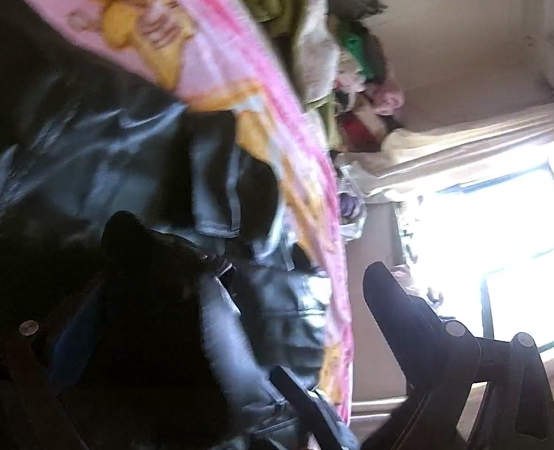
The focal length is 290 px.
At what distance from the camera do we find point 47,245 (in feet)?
0.376

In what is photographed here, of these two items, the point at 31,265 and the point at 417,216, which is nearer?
the point at 31,265

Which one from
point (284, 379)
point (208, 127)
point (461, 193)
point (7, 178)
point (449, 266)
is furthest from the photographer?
point (461, 193)

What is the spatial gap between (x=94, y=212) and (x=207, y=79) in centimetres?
25.3

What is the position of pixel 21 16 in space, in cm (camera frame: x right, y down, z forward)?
(-13.2, -10.5, 7.9)

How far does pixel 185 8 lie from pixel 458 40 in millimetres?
2670

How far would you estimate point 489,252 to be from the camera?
6.790ft

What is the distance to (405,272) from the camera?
1861mm

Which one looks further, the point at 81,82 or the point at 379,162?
the point at 379,162

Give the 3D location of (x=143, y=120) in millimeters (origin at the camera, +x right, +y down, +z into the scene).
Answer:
(-90, -69, 175)

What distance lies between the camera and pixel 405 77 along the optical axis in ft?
7.390

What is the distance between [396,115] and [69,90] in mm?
2178

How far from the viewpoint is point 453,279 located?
6.755 ft

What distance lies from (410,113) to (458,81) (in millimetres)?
810

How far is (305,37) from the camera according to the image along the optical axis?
2.495ft

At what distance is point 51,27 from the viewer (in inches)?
3.99

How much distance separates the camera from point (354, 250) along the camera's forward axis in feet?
6.761

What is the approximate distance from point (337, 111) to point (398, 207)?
0.912 meters

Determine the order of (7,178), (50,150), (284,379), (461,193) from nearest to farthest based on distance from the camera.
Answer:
1. (7,178)
2. (50,150)
3. (284,379)
4. (461,193)

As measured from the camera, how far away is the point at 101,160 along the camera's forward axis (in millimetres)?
149

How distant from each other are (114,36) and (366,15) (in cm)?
208.0

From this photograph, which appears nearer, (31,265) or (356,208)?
(31,265)

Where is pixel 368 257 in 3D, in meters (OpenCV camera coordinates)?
(0.649, 0.242, 2.003)
